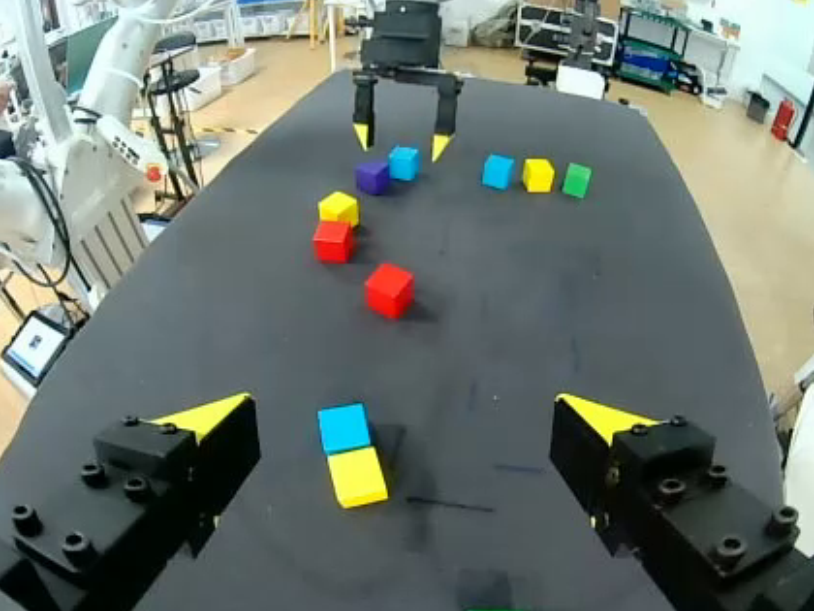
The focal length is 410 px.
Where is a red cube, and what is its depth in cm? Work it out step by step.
Location: (392, 286)
Edge pixels: (378, 313), (400, 269)
Size in pixels = √((400 - 378)² + (313 - 269)²) = 49 px
Real size ≈ 4.1 cm
Distance from the camera = focal length × real size / size in pixels = 410 × 4.1 / 49 = 34.3 cm
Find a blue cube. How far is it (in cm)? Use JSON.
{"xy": [344, 425], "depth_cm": 24.4}
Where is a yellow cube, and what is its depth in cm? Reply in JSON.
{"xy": [357, 476], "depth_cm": 22.0}
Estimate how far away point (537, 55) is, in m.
3.286
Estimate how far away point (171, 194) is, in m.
1.612
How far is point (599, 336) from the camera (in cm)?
33.6
